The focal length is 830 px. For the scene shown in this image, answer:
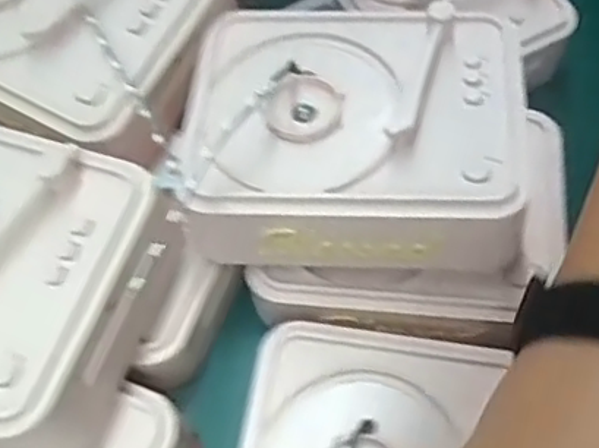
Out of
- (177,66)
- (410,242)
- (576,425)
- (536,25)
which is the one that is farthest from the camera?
(536,25)

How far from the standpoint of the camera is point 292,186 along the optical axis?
0.29 metres

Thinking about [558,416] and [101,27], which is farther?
[101,27]

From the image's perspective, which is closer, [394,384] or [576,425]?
[576,425]

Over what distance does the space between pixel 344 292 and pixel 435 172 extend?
0.224ft

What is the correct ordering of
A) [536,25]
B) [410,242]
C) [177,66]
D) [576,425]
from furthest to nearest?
[536,25], [177,66], [410,242], [576,425]

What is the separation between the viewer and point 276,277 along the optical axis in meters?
0.33

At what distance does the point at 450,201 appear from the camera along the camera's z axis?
0.917 feet

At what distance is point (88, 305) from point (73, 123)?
0.07 m

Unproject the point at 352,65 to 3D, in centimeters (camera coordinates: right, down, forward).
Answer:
(2.1, -6.2, 31.6)

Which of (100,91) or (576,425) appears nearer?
(576,425)

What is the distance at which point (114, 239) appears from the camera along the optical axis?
28.7 cm

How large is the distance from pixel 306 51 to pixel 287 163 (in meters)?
0.05

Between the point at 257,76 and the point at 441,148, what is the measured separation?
0.260ft

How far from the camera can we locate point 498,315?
322 mm

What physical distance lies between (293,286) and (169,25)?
115 millimetres

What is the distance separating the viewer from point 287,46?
1.065 feet

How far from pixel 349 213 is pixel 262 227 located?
0.03 metres

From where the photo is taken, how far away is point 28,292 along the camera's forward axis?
277 mm

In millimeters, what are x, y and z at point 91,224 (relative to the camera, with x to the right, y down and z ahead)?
(-70, 0, 286)

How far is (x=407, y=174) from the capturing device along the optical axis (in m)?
0.29

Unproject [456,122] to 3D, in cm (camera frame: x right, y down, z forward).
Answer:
(5.7, -3.7, 29.7)

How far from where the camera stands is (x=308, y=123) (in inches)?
12.06
